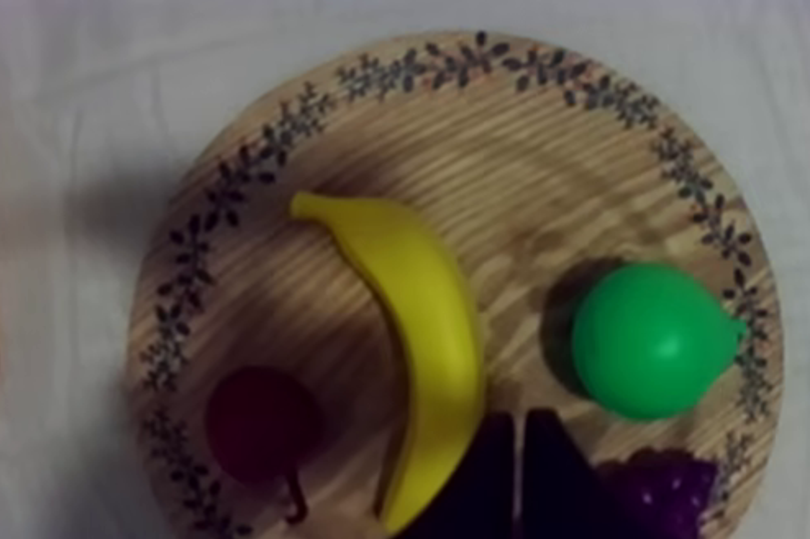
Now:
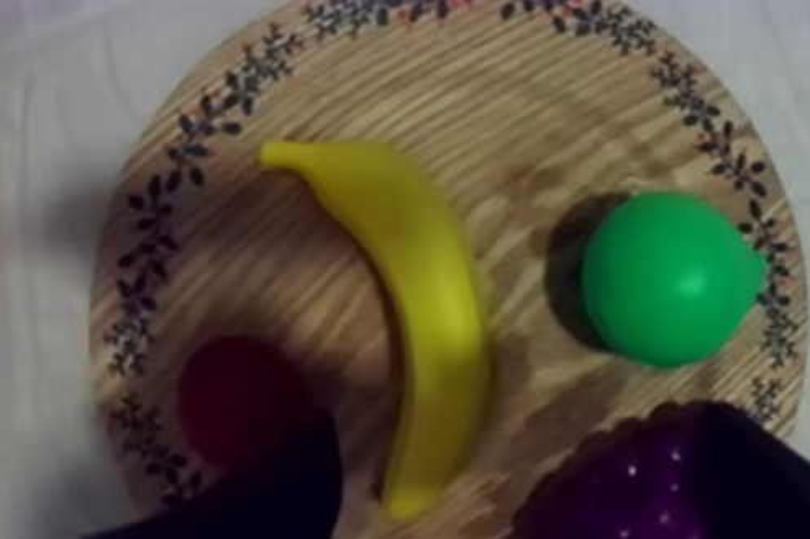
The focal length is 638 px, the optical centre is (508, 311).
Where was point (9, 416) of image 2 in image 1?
[44, 417]
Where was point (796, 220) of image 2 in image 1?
[778, 287]
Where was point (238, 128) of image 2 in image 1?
[272, 178]
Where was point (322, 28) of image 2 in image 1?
[352, 90]
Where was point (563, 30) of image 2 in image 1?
[572, 103]
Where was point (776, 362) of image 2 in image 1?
[749, 418]
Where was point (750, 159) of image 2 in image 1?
[737, 231]
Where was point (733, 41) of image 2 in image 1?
[733, 116]
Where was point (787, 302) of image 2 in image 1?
[764, 364]
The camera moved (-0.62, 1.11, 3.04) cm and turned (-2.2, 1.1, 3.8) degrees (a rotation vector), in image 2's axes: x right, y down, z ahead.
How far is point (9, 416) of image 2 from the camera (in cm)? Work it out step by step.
Same point in image 1: (44, 417)
Lens distortion: too large to triangulate
Depth: about 21.9 cm
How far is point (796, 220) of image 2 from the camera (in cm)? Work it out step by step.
Same point in image 1: (778, 287)
Lens distortion: too large to triangulate
Depth: about 30.3 cm
